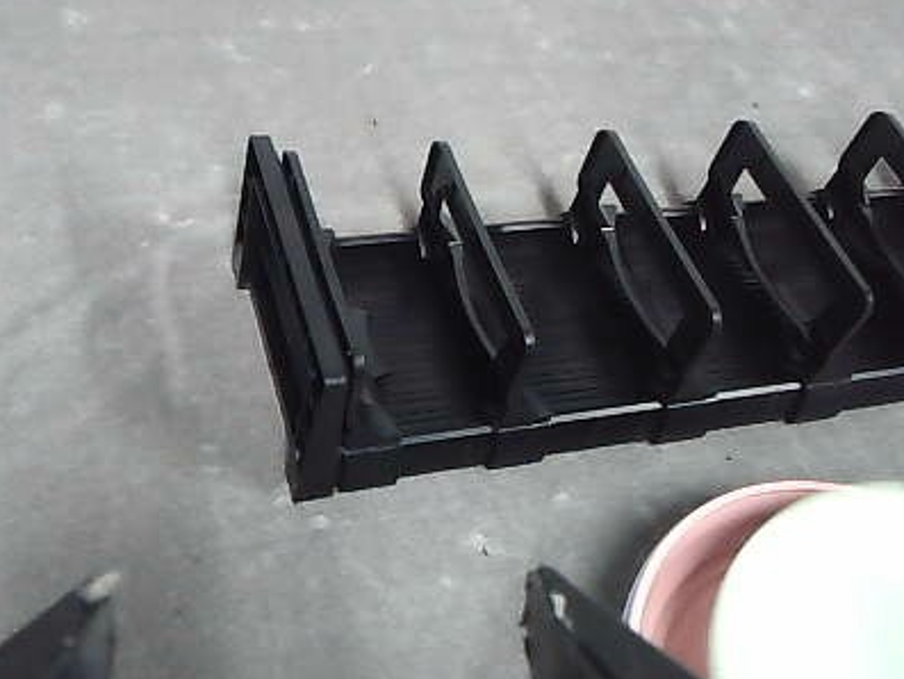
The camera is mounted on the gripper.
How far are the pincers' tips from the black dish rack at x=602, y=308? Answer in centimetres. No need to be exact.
Approximately 36 centimetres
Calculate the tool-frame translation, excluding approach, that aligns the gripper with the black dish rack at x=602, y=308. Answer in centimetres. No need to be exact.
12 centimetres to the right; 7 centimetres down
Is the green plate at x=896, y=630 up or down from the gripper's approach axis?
Down
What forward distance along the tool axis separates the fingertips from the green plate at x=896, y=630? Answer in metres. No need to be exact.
Approximately 0.23 metres
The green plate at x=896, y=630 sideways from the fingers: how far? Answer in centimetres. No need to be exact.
22 centimetres to the right
